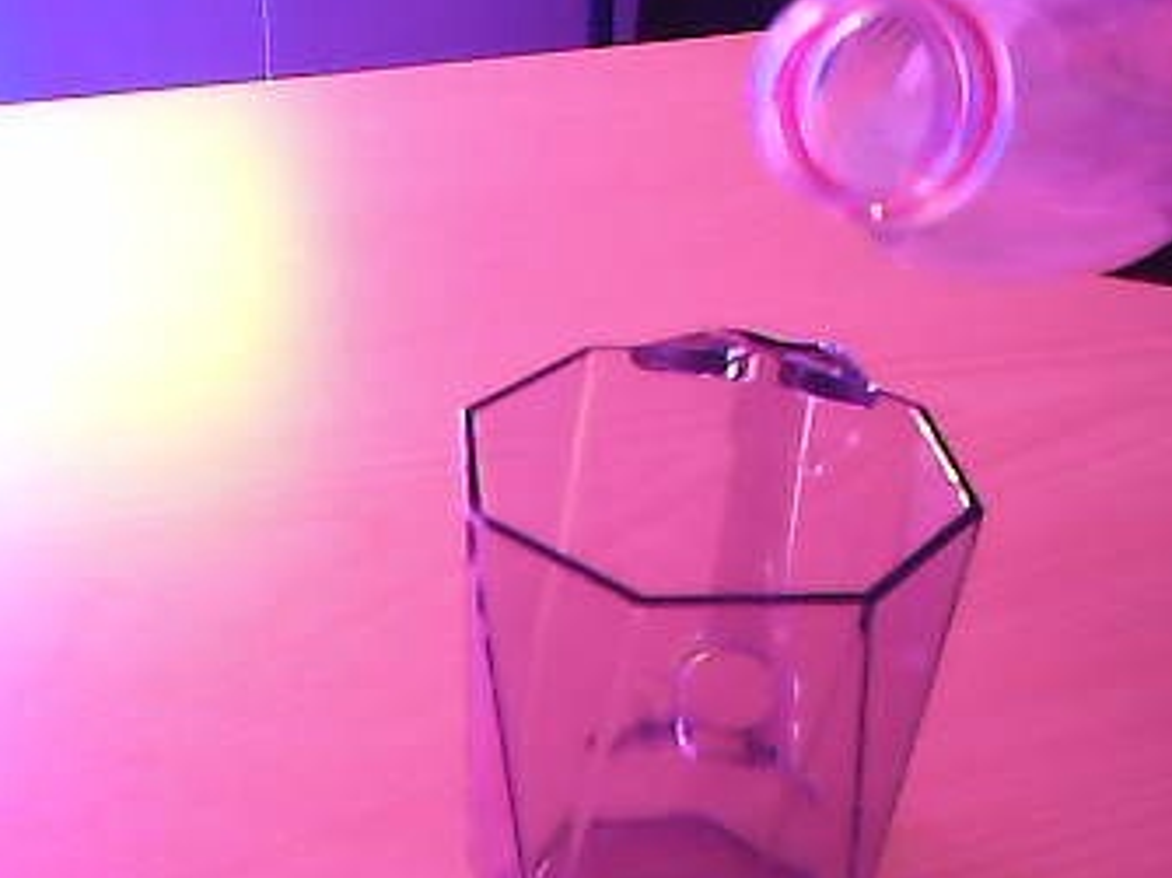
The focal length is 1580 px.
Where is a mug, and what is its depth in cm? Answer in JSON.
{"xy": [715, 683], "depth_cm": 22.2}
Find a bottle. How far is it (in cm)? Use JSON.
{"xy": [998, 110], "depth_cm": 21.8}
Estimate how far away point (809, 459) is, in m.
0.284
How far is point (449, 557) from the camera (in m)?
0.402
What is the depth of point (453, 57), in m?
2.037
